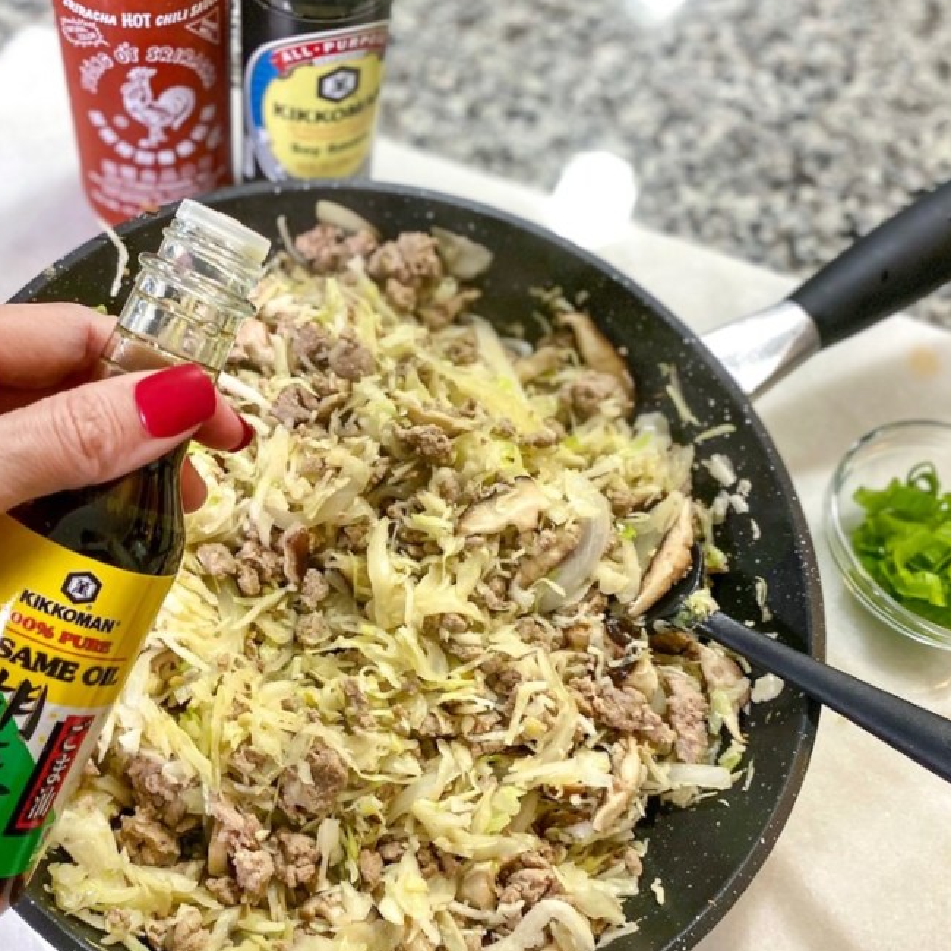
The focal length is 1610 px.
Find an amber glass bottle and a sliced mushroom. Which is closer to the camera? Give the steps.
Amber glass bottle: at (40, 628), depth ≈ 35.1 cm
Sliced mushroom: at (667, 561), depth ≈ 45.7 cm
Compare the depths: 35.1 < 45.7
Closer to the camera: amber glass bottle
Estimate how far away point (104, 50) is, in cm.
47.5
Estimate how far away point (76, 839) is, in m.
0.41
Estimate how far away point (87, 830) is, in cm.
41.2
